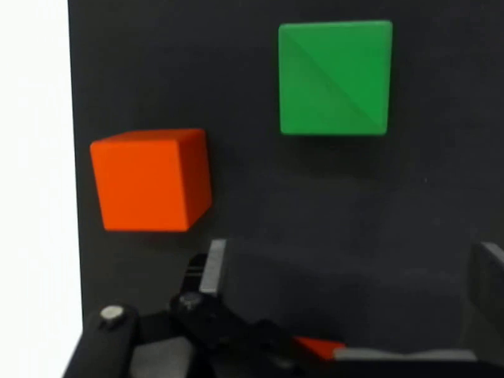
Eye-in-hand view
In this picture, how far from the camera is the orange-red cube located at (150, 181)?
A: 14.4 centimetres B: 22.2 centimetres
Answer: B: 22.2 centimetres
Tell me if the green cube located at (335, 78) is wider than 9 centimetres.
A: No B: Yes
Answer: A: No
which one closer to camera, the flat black mat located at (439, 191) or the green cube located at (335, 78)?
A: the green cube B: the flat black mat
Answer: A: the green cube
